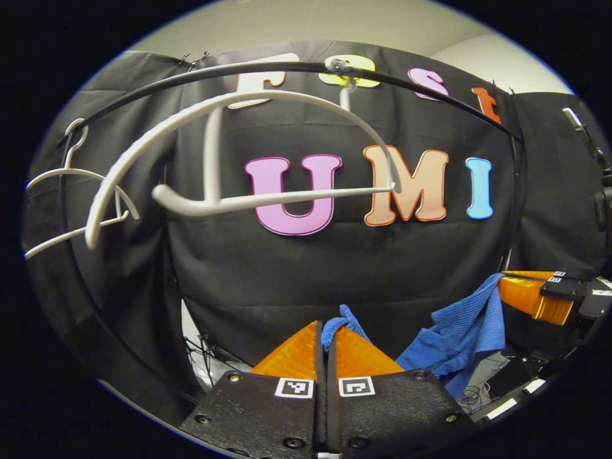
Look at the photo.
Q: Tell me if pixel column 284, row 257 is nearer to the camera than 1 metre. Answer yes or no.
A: yes
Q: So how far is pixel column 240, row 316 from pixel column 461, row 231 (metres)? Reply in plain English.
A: 0.923 metres or so.
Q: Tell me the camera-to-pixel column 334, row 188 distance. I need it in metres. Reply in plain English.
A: Roughly 0.617 metres from the viewpoint.
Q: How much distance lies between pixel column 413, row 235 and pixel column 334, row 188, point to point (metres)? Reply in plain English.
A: I get 0.324 metres.
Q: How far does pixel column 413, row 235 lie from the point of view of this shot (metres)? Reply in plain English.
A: 0.624 metres from the camera.
